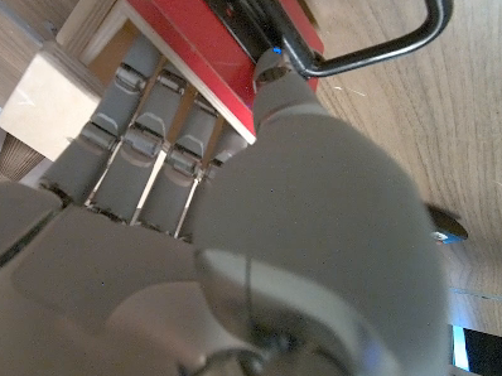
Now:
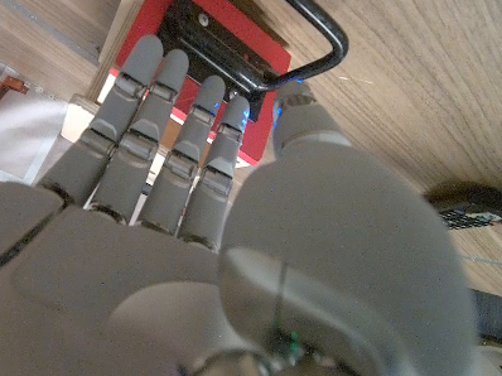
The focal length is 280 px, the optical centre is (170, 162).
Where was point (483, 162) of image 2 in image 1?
[438, 183]
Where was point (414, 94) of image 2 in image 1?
[400, 109]
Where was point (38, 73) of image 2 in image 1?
out of view
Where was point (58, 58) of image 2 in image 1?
out of view
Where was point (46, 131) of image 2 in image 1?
out of view
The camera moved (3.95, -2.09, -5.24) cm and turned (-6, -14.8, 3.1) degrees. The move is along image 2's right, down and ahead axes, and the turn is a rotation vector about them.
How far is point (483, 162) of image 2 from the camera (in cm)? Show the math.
Match in image 1: (438, 183)
Lens distortion: small
Corrected for the turn = (438, 183) rotated by (6, 14.8, -3.1) degrees = (628, 133)
Shift in x = 628 - 483 = 145 px
Pixels from centre = 628 - 170 = 458 px
Depth = (focal length * move right - pixels from centre * move ahead) / shift = (280 * 3.95 - 458 * (-5.24)) / 145 = (1106 - (-2399.92)) / 145 = 3505.92 / 145 = 24.2 cm
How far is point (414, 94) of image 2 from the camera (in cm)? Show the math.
Match in image 1: (400, 109)
Lens distortion: small
Corrected for the turn = (400, 109) rotated by (6, 14.8, -3.1) degrees = (565, 35)
Shift in x = 565 - 414 = 151 px
Pixels from centre = 565 - 170 = 395 px
Depth = (focal length * move right - pixels from centre * move ahead) / shift = (280 * 3.95 - 395 * (-5.24)) / 151 = (1106 - (-2069.8)) / 151 = 3175.8 / 151 = 21.0 cm
